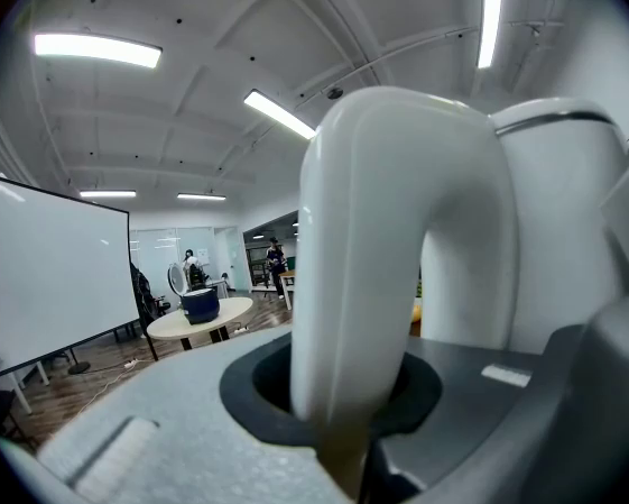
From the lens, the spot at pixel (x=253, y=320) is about 3.14 m away.
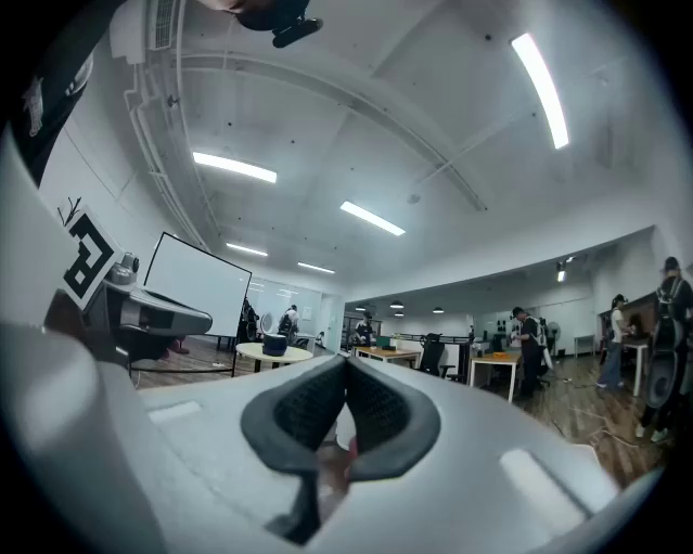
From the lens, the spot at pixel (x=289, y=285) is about 5.96 m away.
